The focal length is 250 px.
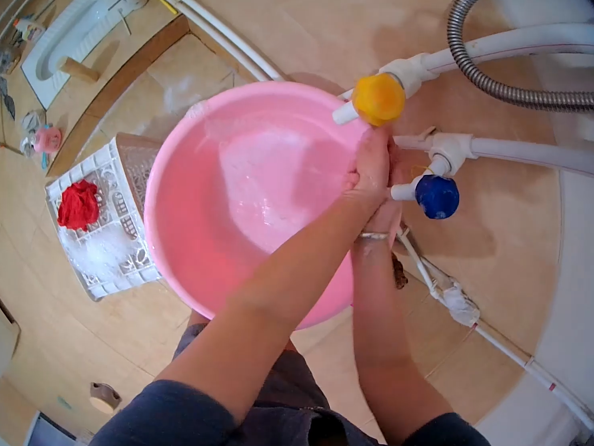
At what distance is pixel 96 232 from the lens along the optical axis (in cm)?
40.5

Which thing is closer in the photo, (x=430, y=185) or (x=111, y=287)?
(x=430, y=185)

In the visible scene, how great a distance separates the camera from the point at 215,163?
0.438 meters

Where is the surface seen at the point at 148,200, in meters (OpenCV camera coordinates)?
(-0.207, -0.032, 0.297)

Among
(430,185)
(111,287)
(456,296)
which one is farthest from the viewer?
(456,296)

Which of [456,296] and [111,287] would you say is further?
[456,296]

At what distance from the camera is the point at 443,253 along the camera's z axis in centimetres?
62.4

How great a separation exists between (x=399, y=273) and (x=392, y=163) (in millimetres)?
621

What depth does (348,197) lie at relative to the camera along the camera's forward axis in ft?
0.938

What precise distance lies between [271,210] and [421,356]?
114.5cm

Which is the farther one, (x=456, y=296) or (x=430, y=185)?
(x=456, y=296)

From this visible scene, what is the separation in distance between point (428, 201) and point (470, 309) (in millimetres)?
661

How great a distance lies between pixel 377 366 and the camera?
259 mm

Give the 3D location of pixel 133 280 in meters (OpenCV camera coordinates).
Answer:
(-0.373, 0.132, 0.462)

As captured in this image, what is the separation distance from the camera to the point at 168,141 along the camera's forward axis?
0.938 feet

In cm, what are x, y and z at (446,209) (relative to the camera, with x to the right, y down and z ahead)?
(13.7, -1.3, 19.5)

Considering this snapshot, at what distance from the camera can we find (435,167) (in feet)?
0.760

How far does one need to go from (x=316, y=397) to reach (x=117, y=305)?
3.546ft

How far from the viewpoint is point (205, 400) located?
12.8 cm

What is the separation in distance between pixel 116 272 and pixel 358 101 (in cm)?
55.5

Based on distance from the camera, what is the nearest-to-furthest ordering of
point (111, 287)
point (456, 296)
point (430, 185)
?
point (430, 185) → point (111, 287) → point (456, 296)

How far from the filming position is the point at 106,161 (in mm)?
382

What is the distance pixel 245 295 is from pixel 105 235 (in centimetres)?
40.8
